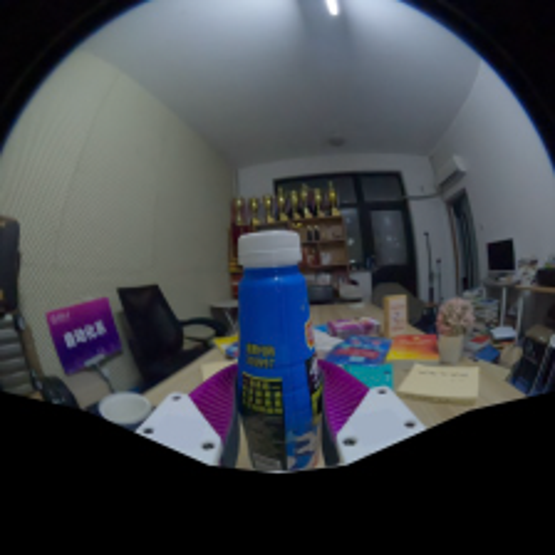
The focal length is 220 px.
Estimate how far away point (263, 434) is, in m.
0.10
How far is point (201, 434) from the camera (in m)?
0.06
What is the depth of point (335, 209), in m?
3.20
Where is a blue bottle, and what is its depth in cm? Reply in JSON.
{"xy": [273, 348], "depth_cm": 9.5}
